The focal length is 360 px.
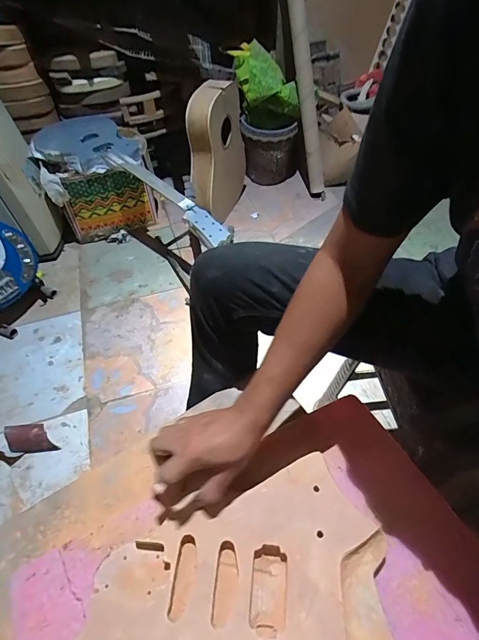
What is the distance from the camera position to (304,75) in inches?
55.63

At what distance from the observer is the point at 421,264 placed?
1.783 feet

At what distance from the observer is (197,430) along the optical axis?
0.440m

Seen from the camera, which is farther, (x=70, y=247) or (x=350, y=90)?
(x=350, y=90)

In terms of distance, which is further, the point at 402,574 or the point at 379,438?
the point at 379,438

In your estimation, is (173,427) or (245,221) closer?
(173,427)

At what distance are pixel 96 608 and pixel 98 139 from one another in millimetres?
1357

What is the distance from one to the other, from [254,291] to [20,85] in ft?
4.842

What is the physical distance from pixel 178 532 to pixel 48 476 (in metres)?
0.652

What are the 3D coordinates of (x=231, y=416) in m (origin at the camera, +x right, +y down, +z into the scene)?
(-0.010, 0.118, 0.438)

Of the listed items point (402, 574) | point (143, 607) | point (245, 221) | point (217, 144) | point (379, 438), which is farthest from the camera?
point (245, 221)

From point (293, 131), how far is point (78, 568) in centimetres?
161.0

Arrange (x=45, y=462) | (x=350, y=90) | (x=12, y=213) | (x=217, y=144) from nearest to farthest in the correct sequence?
(x=45, y=462) → (x=12, y=213) → (x=217, y=144) → (x=350, y=90)

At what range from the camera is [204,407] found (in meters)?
0.608

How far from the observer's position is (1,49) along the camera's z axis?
1.293 m

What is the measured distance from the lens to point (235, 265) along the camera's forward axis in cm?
50.5

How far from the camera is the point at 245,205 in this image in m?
1.635

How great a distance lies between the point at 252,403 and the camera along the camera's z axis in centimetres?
43.1

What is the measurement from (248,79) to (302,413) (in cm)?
145.2

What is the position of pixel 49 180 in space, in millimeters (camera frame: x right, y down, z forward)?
(-660, -485, 1251)

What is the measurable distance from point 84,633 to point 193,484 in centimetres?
18.0

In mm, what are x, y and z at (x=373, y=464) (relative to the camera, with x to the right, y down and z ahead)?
(214, 230, 573)

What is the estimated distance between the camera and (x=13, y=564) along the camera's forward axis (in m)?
0.472
